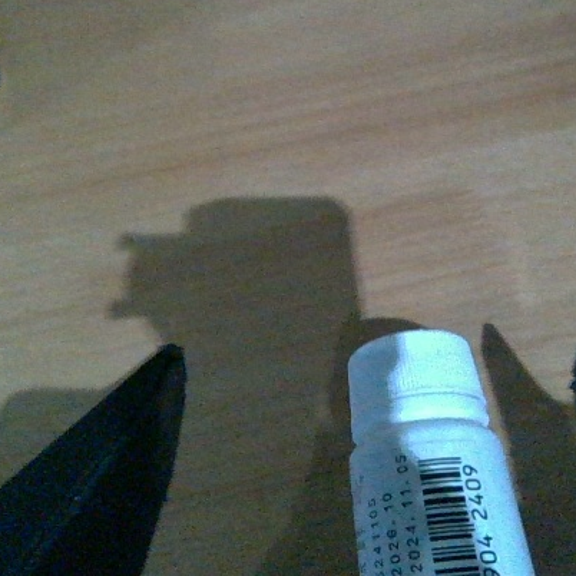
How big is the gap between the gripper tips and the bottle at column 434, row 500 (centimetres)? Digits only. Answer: 2.4
